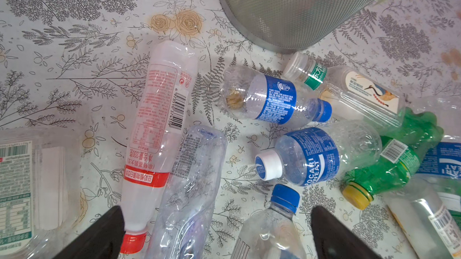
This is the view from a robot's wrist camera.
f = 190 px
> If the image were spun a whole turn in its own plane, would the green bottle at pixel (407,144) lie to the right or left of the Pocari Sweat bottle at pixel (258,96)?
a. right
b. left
a. right
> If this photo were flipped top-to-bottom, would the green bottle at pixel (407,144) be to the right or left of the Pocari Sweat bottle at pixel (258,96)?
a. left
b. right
b. right
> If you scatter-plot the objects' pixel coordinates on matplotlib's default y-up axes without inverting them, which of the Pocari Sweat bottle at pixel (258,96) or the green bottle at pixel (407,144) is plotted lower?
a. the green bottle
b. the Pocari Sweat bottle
b. the Pocari Sweat bottle
